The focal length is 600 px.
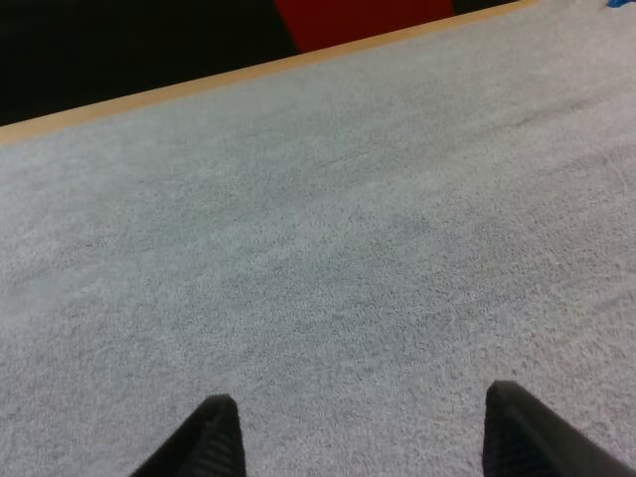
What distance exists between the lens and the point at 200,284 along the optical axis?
0.453 m

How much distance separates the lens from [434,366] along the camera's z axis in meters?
0.389

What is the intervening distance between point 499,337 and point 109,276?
0.290 metres

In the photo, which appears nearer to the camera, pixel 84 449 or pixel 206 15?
pixel 84 449

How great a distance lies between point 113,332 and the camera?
42.5 centimetres

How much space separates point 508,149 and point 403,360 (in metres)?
0.260

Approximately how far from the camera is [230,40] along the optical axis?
2.715 feet

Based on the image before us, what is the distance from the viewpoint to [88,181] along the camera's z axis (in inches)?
22.02

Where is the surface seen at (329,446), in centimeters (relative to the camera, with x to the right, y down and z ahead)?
(-0.1, 11.4, 35.2)

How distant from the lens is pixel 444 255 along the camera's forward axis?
46.2cm

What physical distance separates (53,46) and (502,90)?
0.547 metres

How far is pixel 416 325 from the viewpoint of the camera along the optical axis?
413mm

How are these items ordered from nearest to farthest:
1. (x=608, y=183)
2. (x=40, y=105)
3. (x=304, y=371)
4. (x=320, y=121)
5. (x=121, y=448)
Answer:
1. (x=121, y=448)
2. (x=304, y=371)
3. (x=608, y=183)
4. (x=320, y=121)
5. (x=40, y=105)

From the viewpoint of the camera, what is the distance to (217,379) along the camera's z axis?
0.391m

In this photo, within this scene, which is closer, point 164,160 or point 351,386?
point 351,386

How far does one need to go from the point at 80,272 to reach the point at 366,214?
230 millimetres

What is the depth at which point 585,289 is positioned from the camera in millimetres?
429

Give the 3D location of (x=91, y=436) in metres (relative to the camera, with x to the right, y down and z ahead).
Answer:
(-0.143, 0.112, 0.366)

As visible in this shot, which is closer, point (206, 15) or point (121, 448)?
point (121, 448)

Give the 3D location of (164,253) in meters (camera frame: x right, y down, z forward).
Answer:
(-0.132, 0.004, 0.481)

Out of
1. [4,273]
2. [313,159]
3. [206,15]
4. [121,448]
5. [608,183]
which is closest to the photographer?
[121,448]

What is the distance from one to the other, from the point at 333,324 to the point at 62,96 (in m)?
0.540

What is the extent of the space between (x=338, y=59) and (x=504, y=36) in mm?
203
